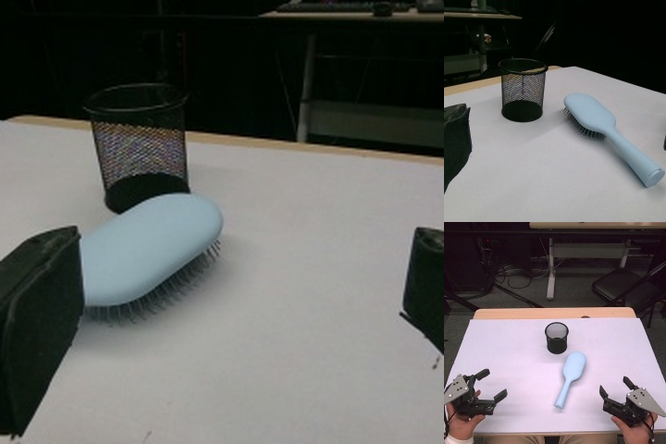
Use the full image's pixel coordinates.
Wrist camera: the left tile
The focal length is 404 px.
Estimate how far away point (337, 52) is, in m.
1.70
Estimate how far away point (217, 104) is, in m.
1.83
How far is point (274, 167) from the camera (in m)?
0.45
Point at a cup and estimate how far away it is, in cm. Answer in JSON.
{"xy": [137, 158], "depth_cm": 33.1}
